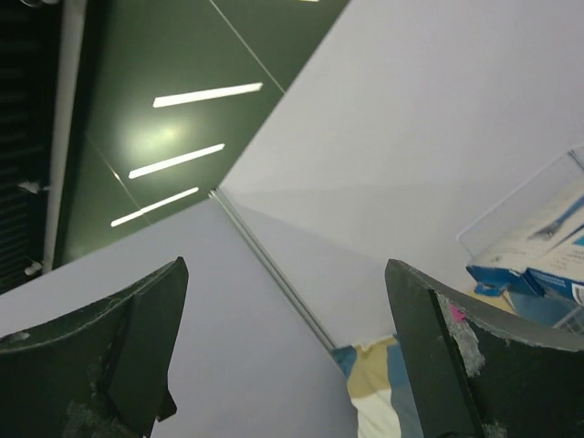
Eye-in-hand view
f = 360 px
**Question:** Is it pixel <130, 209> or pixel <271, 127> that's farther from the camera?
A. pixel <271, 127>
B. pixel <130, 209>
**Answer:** B

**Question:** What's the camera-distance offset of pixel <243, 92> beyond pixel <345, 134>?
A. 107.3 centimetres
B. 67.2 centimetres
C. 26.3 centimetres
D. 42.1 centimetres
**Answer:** C

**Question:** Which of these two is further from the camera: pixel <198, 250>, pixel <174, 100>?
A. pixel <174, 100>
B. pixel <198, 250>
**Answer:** A

